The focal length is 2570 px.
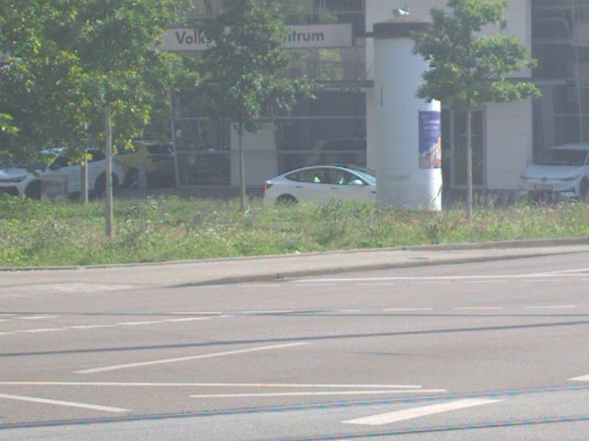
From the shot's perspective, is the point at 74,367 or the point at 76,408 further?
the point at 74,367

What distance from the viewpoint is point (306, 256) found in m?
34.7

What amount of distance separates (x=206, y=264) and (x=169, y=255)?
4.08 feet

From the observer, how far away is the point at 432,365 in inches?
677

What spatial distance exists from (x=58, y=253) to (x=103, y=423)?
1996cm

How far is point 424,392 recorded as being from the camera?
51.2 feet

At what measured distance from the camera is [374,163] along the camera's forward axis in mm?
65951

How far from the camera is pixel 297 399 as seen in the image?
15.2m

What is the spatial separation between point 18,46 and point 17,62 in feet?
1.64

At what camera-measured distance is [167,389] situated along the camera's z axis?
15628mm

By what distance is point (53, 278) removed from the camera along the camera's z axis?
30.6m

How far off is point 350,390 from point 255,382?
708mm

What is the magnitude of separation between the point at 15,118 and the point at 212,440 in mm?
42758

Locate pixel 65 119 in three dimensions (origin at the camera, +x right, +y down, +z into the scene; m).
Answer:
(-5.08, -2.23, 57.54)

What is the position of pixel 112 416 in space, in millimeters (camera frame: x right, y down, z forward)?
(-1009, 1082, 14368)

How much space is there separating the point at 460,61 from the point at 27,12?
914 centimetres

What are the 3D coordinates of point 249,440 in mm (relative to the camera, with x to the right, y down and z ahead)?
(-229, 1111, 13099)

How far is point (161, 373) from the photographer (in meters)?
16.6

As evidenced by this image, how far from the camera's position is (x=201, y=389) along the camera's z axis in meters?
15.6
